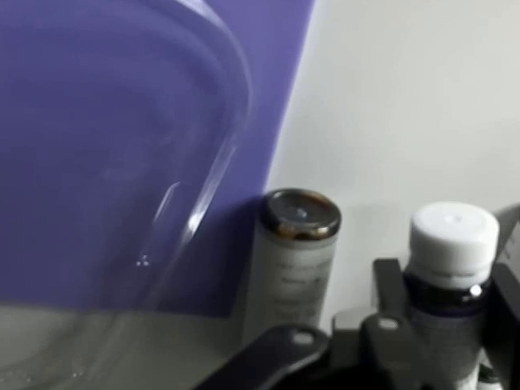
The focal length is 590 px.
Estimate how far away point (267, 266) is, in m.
0.170
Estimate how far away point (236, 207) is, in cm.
17.7
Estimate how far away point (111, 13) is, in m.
0.140
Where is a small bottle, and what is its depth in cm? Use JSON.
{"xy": [454, 242], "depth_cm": 14.8}
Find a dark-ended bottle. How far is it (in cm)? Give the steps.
Position in the image: (295, 264)
Edges: (249, 261), (328, 279)
Size in pixels = sqrt((328 - 249)^2 + (279 - 261)^2) = 81 px
True size ≈ 2.4 cm
Distance from the camera = focal length * true size / size in pixels = 590 * 2.4 / 81 = 17.5 cm
